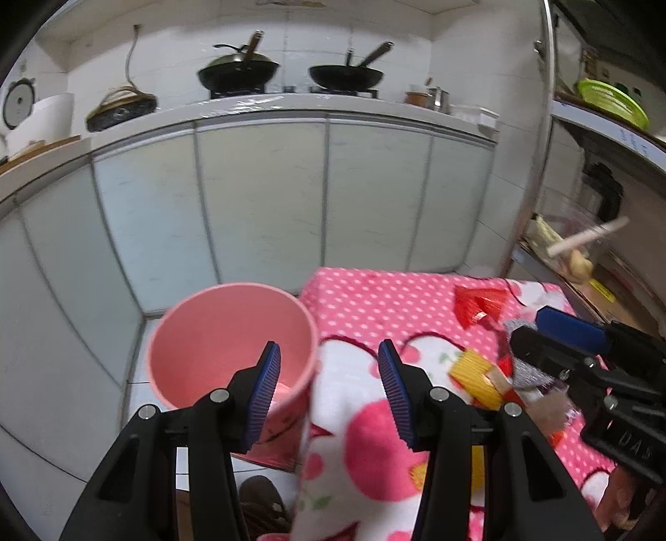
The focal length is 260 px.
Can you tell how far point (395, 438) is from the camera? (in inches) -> 8.1 inches
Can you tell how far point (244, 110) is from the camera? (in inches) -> 22.3 inches
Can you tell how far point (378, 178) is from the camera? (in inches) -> 32.5 inches
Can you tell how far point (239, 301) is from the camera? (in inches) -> 14.8 inches
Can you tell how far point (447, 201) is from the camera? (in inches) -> 38.1 inches
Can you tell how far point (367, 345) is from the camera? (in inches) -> 11.8 inches
